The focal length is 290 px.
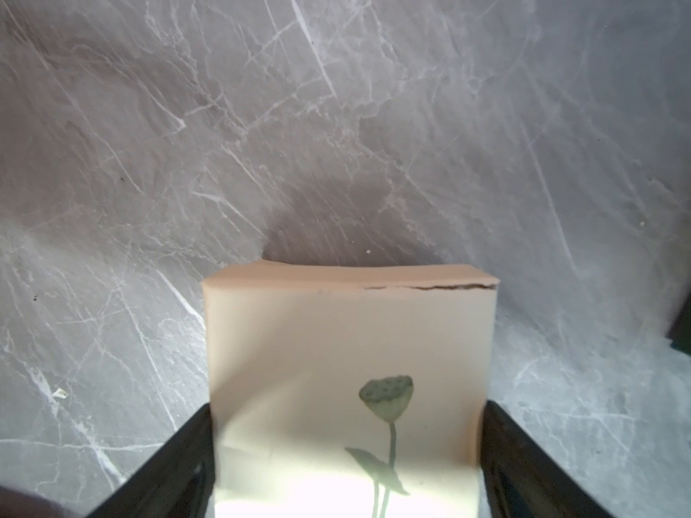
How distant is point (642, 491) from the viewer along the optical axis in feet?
0.456

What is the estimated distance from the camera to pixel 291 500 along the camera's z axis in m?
0.093

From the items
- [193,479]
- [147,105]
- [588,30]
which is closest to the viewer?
[193,479]

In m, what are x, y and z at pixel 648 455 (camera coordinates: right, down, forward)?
(0.142, 0.086, 0.136)

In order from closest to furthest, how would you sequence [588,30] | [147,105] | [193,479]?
[193,479] < [588,30] < [147,105]

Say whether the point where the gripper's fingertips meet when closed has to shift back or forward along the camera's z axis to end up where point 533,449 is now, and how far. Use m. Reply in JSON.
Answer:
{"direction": "back", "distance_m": 0.023}

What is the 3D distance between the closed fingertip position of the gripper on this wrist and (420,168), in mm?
95

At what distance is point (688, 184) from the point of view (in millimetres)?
116

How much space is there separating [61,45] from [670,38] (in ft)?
0.838

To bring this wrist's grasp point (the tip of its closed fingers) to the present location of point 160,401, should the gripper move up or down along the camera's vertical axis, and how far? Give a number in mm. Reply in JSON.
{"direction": "down", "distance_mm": 22}

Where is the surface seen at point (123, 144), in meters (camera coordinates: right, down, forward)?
(-0.103, -0.050, 0.136)

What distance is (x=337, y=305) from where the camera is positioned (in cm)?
8.5

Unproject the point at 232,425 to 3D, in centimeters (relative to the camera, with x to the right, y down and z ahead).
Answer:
(-3.4, 4.7, 8.9)

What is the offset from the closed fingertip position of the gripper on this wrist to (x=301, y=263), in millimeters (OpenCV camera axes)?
(-23, -47, 41)

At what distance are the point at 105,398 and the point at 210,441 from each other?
0.380ft

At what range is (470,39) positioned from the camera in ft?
0.377

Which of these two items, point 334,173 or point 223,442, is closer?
point 223,442

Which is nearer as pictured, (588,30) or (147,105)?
(588,30)

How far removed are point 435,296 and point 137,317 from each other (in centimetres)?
14.8

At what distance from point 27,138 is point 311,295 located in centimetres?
16.5

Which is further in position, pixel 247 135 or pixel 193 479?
pixel 247 135

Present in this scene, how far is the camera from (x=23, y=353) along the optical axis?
160 millimetres

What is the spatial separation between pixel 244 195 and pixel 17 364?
15.7cm

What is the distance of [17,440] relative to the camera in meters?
0.170

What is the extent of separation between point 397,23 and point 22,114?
177 millimetres

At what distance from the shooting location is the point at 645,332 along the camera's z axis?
127 mm

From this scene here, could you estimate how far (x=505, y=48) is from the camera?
0.114m
